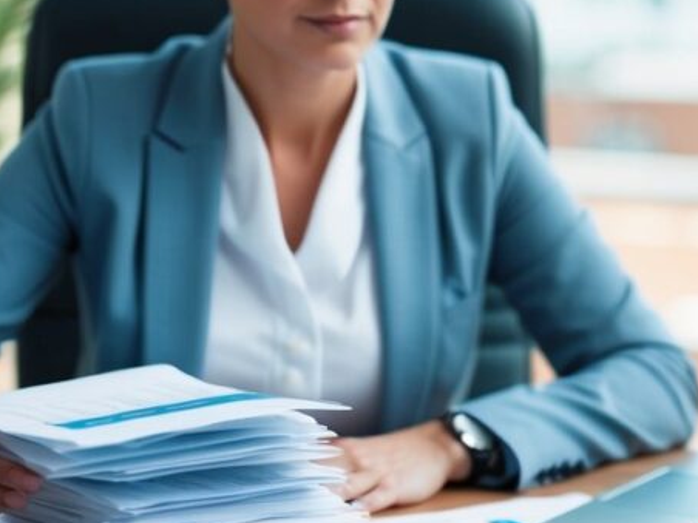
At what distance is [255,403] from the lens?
1.03m

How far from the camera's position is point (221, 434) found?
102 cm

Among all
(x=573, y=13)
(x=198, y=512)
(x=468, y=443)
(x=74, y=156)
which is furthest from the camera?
(x=573, y=13)

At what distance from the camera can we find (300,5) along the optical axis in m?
1.62

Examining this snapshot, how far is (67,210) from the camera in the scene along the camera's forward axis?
1.66 meters

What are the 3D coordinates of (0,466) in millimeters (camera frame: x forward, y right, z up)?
(1027, -206, -121)

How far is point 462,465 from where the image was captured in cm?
138

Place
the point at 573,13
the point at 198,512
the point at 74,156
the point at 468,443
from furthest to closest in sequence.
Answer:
1. the point at 573,13
2. the point at 74,156
3. the point at 468,443
4. the point at 198,512

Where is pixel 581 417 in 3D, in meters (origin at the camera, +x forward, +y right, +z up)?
(1.46, 0.19, -0.13)

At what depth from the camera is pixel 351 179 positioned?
1720mm

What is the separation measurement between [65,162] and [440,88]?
0.39 metres

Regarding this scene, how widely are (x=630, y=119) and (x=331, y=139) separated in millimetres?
2646

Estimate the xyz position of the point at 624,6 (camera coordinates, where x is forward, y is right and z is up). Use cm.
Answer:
(425, 67, 62)

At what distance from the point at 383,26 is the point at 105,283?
38cm

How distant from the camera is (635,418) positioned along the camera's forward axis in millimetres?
1497

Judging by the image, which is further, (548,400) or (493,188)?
(493,188)

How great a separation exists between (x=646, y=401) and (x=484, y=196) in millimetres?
302

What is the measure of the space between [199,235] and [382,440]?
1.18ft

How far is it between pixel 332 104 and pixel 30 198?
0.32 metres

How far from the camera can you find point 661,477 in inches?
53.0

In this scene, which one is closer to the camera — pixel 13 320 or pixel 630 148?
pixel 13 320

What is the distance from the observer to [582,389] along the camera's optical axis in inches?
59.0

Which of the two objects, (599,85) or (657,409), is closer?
(657,409)
